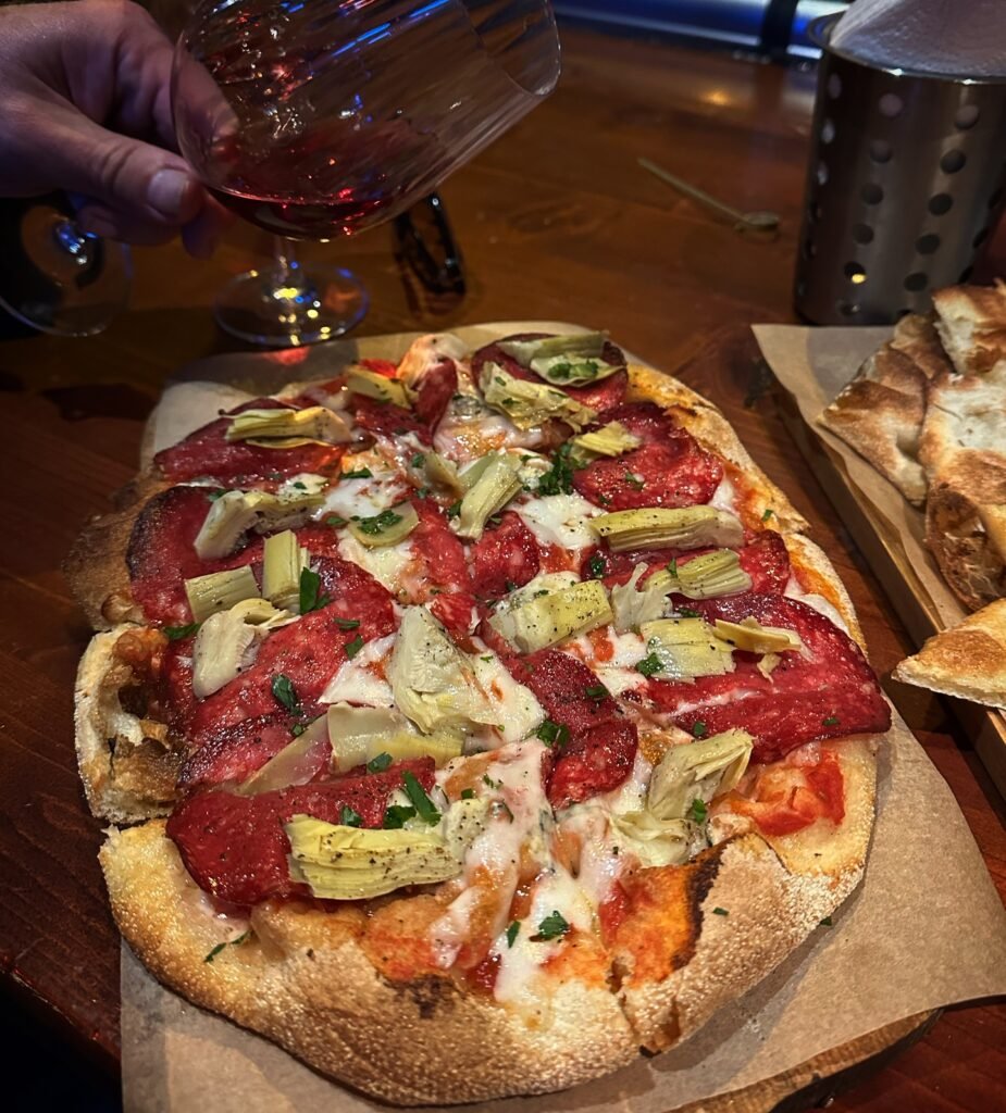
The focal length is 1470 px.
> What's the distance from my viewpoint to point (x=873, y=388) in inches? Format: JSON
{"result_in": 22.5}
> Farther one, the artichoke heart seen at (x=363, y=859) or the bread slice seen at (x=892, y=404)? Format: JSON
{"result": "bread slice"}
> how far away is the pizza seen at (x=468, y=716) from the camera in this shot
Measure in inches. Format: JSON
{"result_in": 16.6}
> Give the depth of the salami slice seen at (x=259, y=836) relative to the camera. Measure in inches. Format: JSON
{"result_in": 15.6}
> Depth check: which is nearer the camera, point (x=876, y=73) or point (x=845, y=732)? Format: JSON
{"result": "point (x=845, y=732)"}
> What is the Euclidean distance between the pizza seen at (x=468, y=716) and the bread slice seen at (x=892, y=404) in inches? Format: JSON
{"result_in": 9.4}
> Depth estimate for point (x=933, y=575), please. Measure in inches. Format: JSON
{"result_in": 20.2}
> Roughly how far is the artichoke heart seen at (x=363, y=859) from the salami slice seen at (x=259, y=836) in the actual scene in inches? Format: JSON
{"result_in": 1.3}
